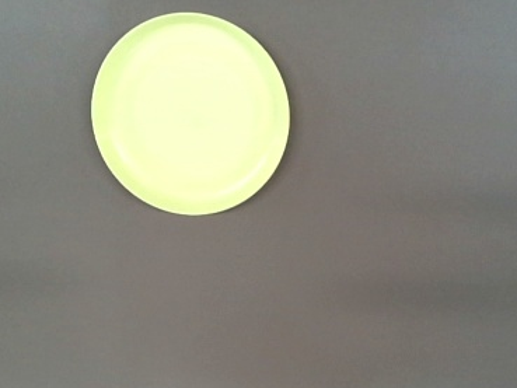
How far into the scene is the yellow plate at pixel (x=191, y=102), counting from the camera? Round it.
Around 20 inches.
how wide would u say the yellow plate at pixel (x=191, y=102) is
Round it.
Around 7 inches.
